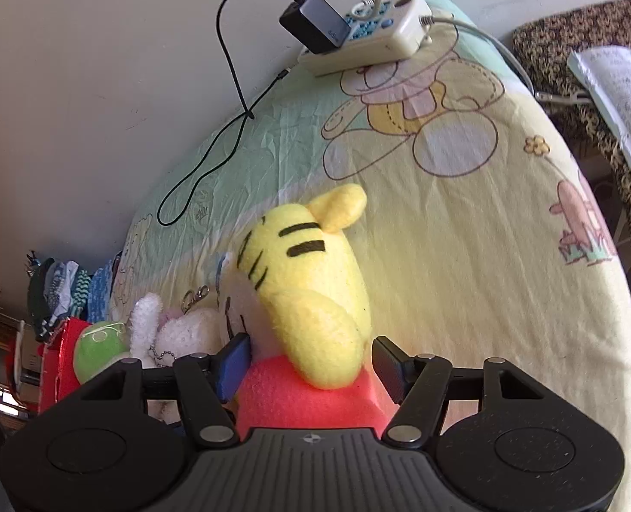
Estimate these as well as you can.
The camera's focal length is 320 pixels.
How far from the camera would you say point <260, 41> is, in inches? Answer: 15.3in
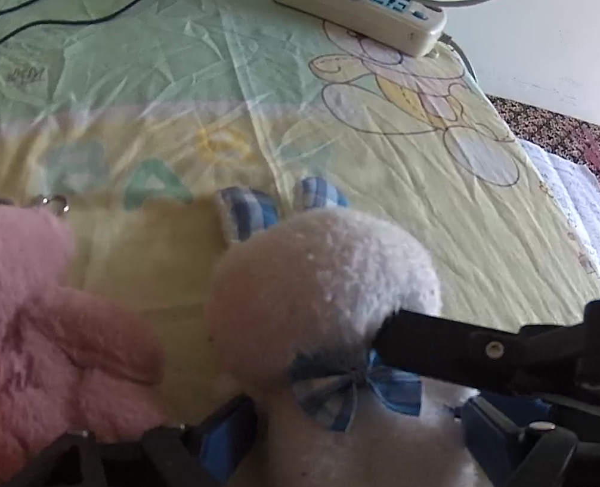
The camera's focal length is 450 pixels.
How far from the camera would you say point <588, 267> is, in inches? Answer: 10.5in
